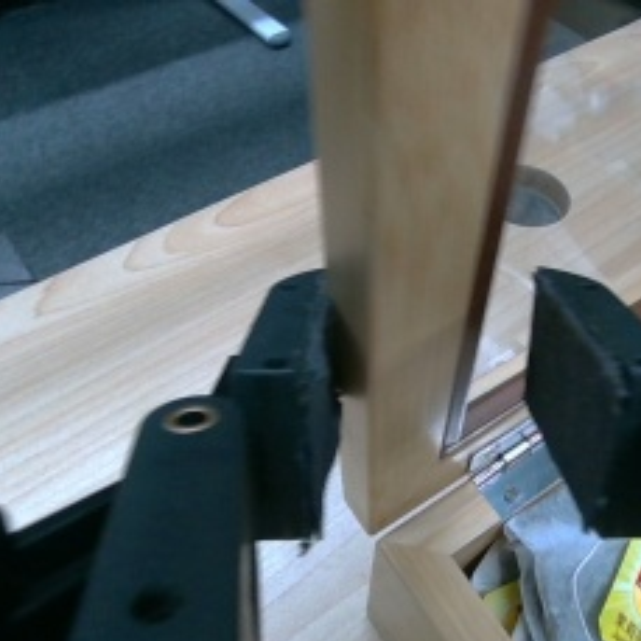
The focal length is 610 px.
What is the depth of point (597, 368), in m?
0.082
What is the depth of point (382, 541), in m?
0.136
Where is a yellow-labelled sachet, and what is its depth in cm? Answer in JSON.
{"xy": [636, 620], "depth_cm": 15.0}
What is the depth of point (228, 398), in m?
0.078
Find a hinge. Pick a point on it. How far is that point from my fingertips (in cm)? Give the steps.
Where the fingertips would meet: at (446, 347), depth ≈ 11.2 cm
Hinge: at (513, 468), depth ≈ 14.9 cm
Forward = object depth − fingertip depth = 14.9 − 11.2 = 3.7 cm
Right of the fingertips ≈ 2.0 cm
Down from the fingertips ≈ 3.1 cm
Total distance = √(forward² + right² + down²) = √(3.7² + 2.0² + 3.1²) = 5.2 cm
